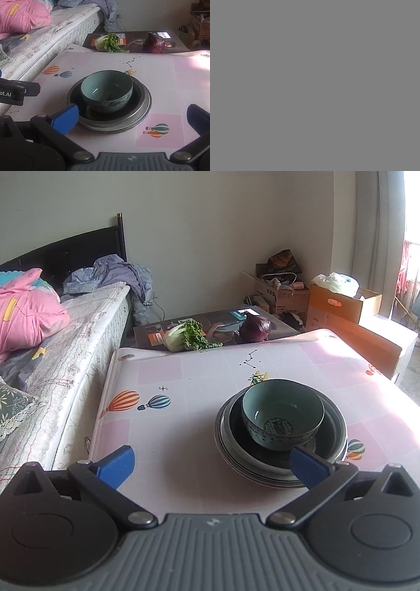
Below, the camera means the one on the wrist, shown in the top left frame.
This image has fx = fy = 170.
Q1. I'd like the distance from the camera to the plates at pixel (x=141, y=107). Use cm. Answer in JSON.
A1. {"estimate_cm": 33.9}

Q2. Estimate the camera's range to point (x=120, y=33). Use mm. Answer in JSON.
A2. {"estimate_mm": 1002}

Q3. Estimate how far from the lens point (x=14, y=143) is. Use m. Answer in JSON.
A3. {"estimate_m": 0.063}

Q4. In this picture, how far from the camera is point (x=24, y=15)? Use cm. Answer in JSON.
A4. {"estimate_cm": 82.0}

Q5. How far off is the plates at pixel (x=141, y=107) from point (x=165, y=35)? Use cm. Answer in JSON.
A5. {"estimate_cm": 73.1}

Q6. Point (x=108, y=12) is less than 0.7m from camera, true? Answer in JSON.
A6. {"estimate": false}

